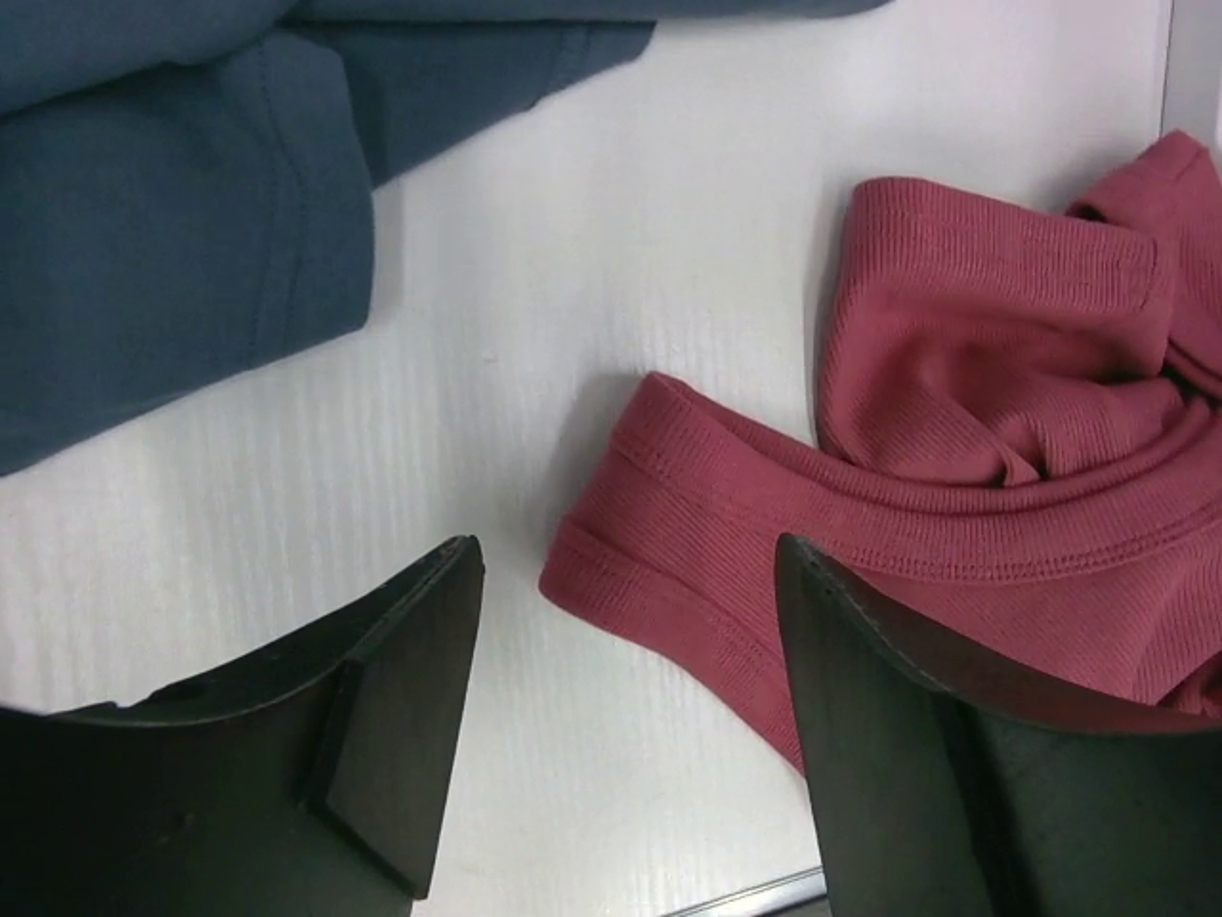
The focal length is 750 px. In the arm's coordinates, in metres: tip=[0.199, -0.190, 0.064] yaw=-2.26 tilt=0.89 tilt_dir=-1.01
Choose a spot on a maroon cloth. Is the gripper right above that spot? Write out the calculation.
Maroon cloth: pixel (1016, 472)
Going straight down, the gripper lands at: (576, 533)
Gap right in the image ≈ 0.124 m
Gap up in the image ≈ 0.011 m
Image right, in the arm's axes = (cos(yaw), sin(yaw)) = (cos(-2.26), sin(-2.26)) = (-0.636, -0.772)
Image up, in the arm's axes = (-sin(yaw), cos(yaw)) = (0.772, -0.636)
Move = gap right × image right + gap up × image up = 0.124 × (-0.636, -0.772) + 0.011 × (0.772, -0.636) = (-0.070, -0.103) m
Goal = tip + move = (0.199, -0.190) + (-0.070, -0.103) = (0.129, -0.293) m
Distance to move = √((-0.070)² + (-0.103)²) = 0.125 m
Lined up (within 0.02 m)? 0.125 ≥ 0.02, so no
